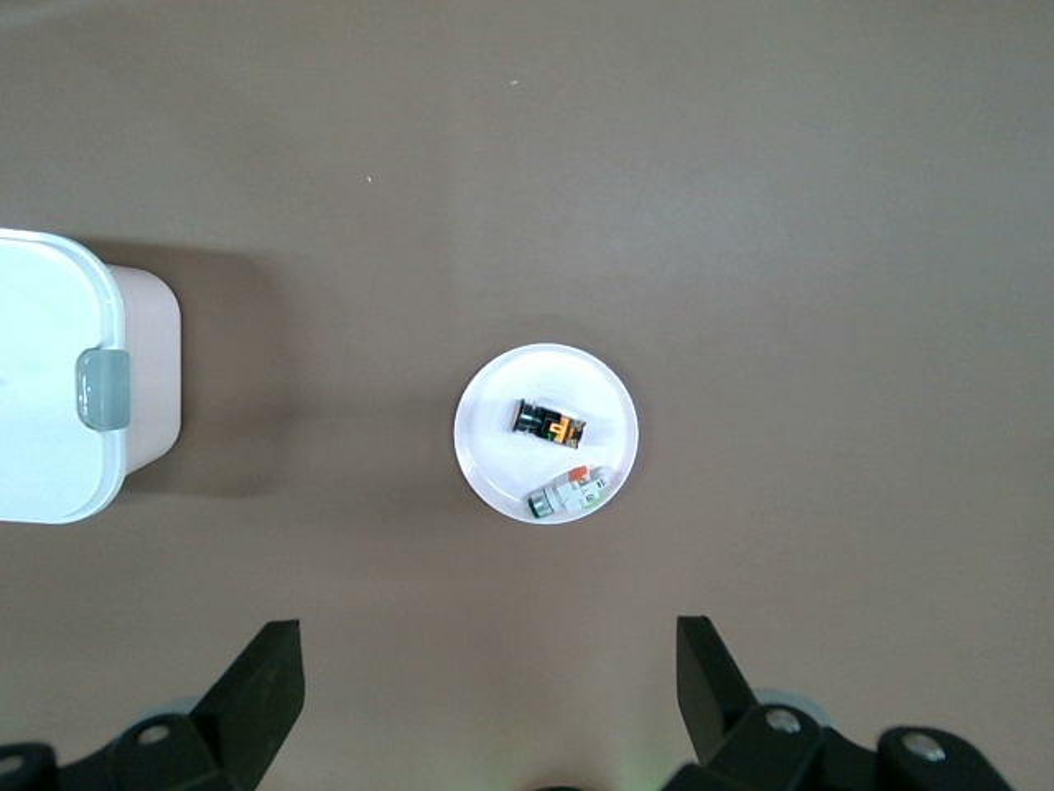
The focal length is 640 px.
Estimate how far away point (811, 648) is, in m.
0.685
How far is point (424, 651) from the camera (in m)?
0.699
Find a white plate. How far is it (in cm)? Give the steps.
Position in the image: (506, 465)
Opposite edges: (455, 434), (638, 434)
Apparent size = 638 − 455 = 183 px
True size ≈ 18.6 cm
Depth = focal length × true size / apparent size = 640 × 18.6 / 183 = 65.0 cm
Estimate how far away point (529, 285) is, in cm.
63.8
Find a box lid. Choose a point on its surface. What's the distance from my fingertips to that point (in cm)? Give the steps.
Where the fingertips would meet: pixel (488, 630), depth ≈ 16.4 cm
Box lid: pixel (63, 358), depth ≈ 50.0 cm
Ahead = object depth − fingertip depth = 50.0 − 16.4 = 33.6 cm
Right of the fingertips ≈ -36.0 cm
Down from the fingertips ≈ -9.1 cm
Total distance = √(ahead² + right² + down²) = √(33.6² + (-36.0)² + (-9.1)²) = 50.1 cm
